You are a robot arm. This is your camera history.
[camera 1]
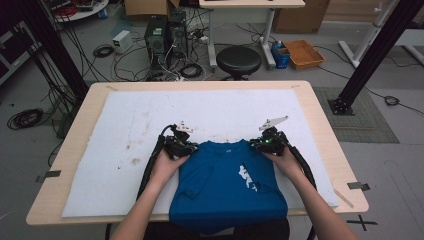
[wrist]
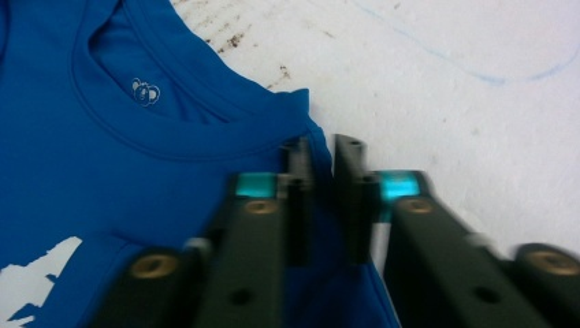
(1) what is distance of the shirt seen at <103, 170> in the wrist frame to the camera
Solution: 11.6 cm
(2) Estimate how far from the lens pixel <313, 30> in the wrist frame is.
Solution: 14.4 cm
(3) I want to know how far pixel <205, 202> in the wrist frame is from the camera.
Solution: 9.9 cm
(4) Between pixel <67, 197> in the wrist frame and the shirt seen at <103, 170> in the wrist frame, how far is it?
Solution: 1.6 cm
